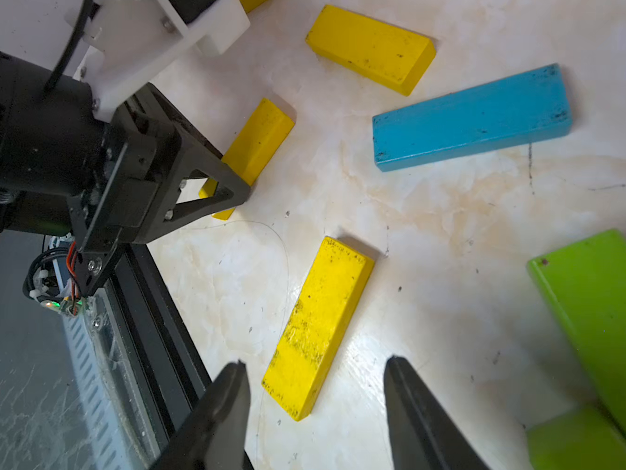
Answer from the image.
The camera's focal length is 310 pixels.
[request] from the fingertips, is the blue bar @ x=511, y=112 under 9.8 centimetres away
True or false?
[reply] False
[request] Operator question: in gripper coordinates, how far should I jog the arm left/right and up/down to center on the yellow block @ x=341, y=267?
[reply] Right: 1.3 centimetres, down: 2.3 centimetres
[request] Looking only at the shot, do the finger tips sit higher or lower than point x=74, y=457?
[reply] Higher
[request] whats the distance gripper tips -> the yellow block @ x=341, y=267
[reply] 8.4 centimetres
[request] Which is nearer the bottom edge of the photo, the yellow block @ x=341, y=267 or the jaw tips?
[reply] The jaw tips
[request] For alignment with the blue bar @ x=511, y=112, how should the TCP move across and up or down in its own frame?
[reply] Right: 9.3 centimetres, up: 5.6 centimetres
